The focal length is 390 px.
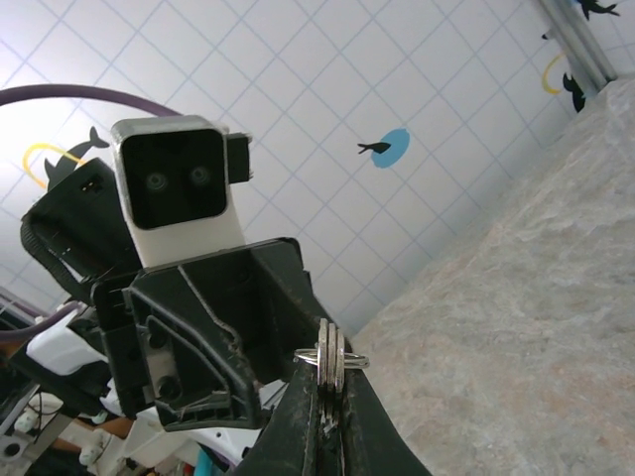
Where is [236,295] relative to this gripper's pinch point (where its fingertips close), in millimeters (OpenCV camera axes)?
(-42, -8, 86)

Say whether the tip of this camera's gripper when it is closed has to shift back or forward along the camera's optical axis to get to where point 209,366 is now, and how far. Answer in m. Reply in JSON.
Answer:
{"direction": "forward", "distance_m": 0.034}

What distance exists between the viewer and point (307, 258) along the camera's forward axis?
2.445 ft

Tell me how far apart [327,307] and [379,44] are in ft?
1.624

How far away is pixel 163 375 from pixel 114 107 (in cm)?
60.4

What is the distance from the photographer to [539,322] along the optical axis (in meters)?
0.457

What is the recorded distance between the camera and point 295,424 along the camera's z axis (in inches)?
2.51

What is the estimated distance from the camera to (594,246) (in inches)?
18.59

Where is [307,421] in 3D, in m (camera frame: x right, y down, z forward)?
(-0.002, 0.031, 0.065)

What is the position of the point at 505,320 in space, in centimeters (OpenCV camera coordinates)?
(23.7, 10.6, 49.7)

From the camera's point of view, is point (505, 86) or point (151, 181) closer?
point (151, 181)

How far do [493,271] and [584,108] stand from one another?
37.1 cm

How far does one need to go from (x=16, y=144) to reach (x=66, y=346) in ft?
1.401

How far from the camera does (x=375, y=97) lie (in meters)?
0.688

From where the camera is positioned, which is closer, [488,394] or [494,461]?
[494,461]

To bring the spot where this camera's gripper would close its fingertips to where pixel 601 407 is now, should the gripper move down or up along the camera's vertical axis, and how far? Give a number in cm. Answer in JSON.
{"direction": "down", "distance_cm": 11.8}

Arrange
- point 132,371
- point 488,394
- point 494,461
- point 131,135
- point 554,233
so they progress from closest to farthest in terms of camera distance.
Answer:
point 131,135
point 132,371
point 494,461
point 488,394
point 554,233

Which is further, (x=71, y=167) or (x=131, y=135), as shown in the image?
(x=71, y=167)

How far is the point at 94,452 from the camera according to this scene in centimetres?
113.5

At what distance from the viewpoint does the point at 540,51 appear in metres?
0.712

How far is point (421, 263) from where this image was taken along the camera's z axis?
0.784 metres

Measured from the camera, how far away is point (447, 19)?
0.672 meters

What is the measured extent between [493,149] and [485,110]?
0.075 metres

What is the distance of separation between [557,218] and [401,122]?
1.008ft

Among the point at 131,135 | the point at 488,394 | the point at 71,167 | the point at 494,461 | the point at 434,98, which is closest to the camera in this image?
the point at 131,135

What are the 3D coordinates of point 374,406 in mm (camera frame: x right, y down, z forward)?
(9, 30, 69)

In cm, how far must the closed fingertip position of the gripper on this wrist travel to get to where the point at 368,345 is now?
61.6
